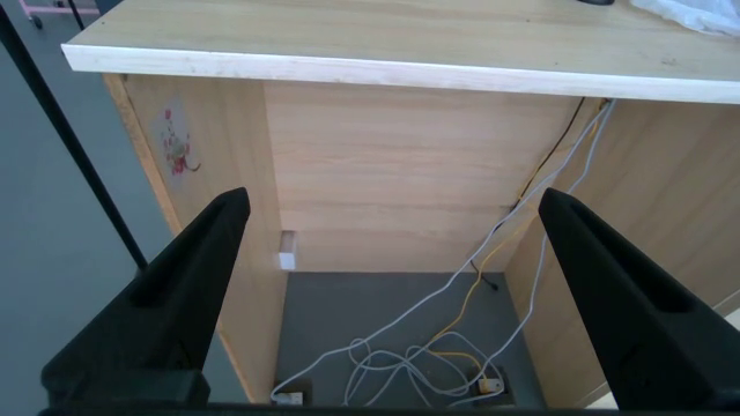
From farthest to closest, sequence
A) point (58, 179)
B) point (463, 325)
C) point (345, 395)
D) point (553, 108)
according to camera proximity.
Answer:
1. point (58, 179)
2. point (463, 325)
3. point (345, 395)
4. point (553, 108)

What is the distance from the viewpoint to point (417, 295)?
129.2 cm

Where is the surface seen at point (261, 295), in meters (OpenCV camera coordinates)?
(-0.248, 0.175, 0.874)

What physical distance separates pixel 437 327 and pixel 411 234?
12.35 inches

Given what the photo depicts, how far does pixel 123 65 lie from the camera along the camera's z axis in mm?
189

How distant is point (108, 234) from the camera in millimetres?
1329

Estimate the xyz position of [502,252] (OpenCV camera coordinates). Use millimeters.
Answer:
(447, 115, 1296)

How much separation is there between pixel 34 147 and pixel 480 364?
6.302ft

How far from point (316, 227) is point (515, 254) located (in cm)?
66.9

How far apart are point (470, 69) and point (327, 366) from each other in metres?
1.079

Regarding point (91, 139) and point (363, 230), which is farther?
point (91, 139)

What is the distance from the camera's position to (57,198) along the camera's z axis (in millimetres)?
1408

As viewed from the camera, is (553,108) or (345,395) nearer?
(553,108)

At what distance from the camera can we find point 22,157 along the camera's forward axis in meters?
1.529

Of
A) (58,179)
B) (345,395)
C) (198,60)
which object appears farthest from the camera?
(58,179)

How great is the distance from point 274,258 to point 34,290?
81.9 centimetres

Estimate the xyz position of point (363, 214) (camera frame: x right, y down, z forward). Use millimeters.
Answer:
(-20, -12, 1127)

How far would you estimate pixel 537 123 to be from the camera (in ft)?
3.061

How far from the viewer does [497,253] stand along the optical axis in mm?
1295

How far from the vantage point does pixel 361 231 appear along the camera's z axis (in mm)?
1183

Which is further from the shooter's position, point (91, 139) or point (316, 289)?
point (91, 139)

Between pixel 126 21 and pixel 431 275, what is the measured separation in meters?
1.212

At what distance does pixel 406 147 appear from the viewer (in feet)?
3.168
